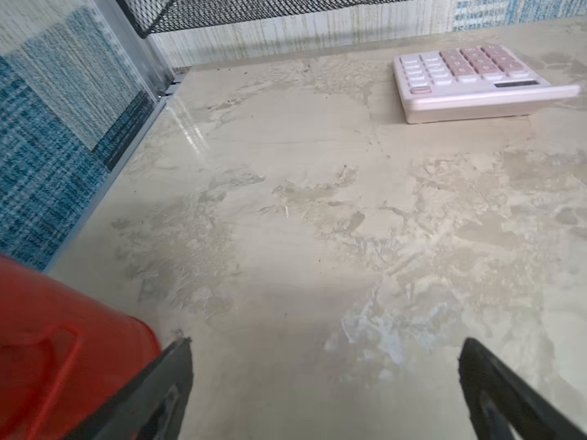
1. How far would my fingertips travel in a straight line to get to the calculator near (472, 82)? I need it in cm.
About 24.1 cm.
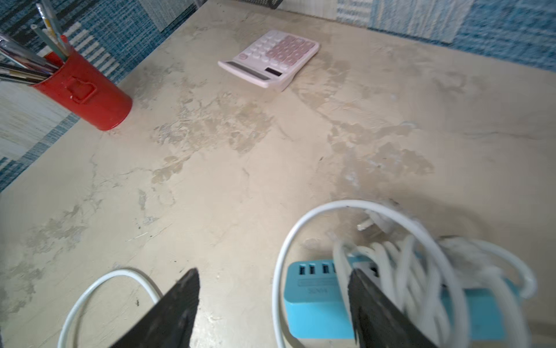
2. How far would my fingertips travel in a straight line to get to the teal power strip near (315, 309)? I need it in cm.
About 8.1 cm.
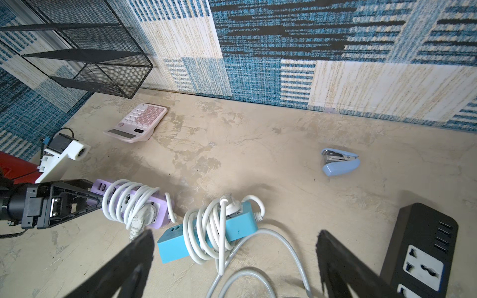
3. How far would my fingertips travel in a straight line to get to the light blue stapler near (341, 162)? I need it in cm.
About 28.6 cm.
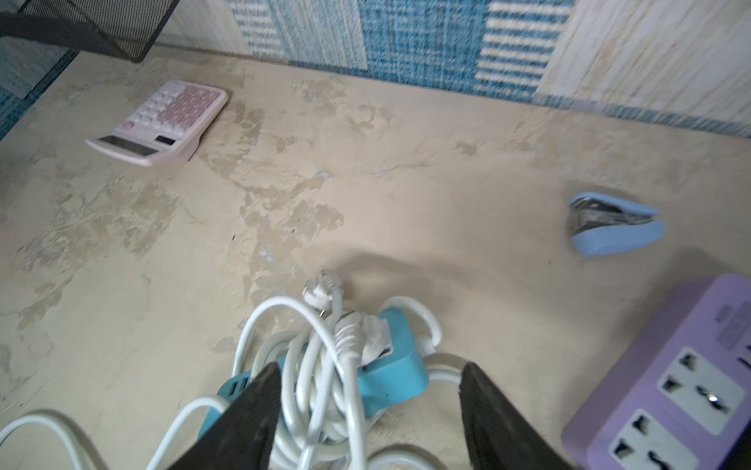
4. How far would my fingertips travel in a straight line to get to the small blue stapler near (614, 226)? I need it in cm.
About 22.9 cm.
